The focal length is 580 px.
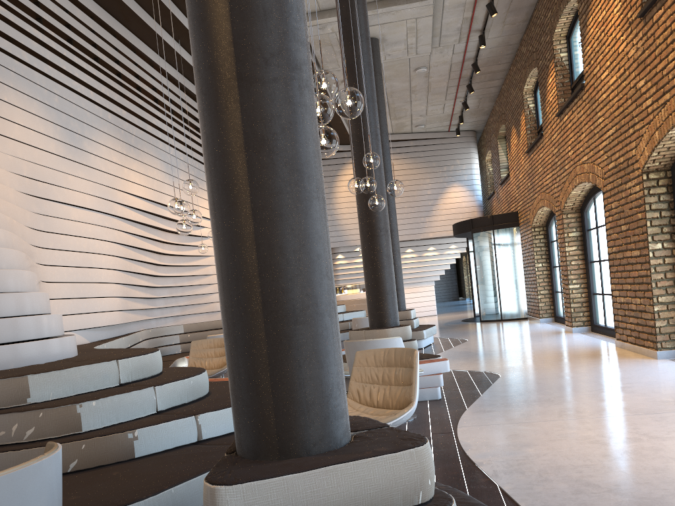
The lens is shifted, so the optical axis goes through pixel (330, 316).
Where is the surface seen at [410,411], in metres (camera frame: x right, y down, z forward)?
(0.50, 0.60, 3.64)

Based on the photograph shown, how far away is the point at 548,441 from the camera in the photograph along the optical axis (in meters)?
4.05

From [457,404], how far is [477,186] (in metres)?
15.4

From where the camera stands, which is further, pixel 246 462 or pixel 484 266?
pixel 484 266

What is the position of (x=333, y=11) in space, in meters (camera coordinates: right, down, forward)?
(0.05, -5.33, 10.18)

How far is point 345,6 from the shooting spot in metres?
6.89

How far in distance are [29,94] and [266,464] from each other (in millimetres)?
6051

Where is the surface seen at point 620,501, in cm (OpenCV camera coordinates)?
(145, 92, 290)

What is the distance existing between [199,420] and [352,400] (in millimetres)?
1106

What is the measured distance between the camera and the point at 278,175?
5.58 ft

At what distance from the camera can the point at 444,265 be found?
21.1 metres

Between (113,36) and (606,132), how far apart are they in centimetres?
702

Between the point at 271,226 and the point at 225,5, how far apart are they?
2.13 feet

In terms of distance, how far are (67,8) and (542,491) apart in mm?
7687

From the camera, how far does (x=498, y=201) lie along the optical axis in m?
18.0

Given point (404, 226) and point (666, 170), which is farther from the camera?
point (404, 226)

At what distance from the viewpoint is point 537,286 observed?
13.4m

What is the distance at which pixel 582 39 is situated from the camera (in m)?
8.45

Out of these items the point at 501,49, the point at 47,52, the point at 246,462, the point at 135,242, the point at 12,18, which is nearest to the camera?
the point at 246,462

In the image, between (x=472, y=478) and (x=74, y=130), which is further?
(x=74, y=130)

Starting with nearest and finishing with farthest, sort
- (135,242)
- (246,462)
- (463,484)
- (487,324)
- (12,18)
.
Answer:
(246,462) → (463,484) → (12,18) → (135,242) → (487,324)

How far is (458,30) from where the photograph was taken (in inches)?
457

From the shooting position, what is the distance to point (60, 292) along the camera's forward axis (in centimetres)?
633
